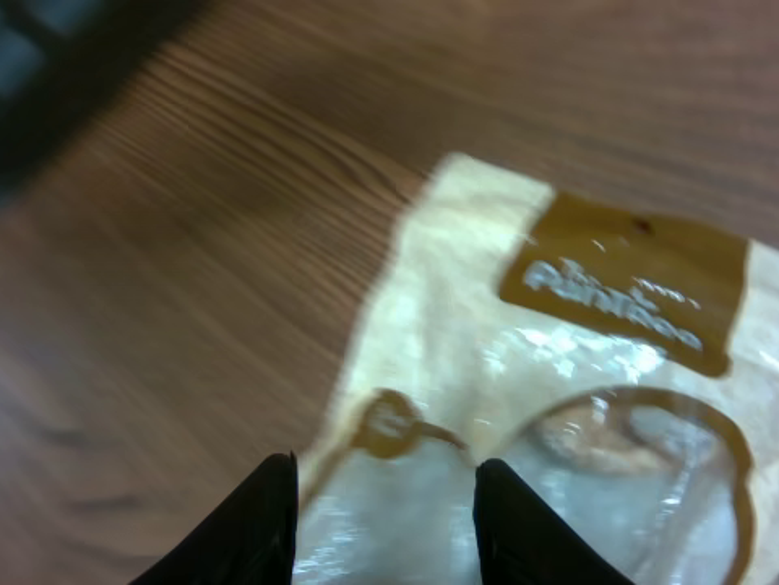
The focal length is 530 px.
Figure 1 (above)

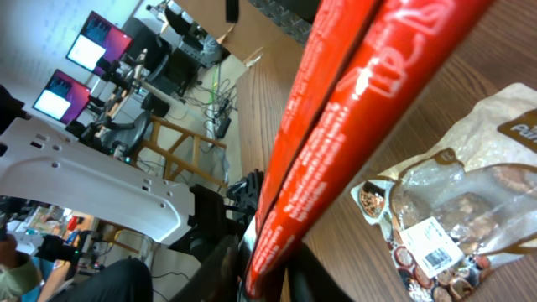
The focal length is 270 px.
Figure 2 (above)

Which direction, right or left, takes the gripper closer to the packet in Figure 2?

Right

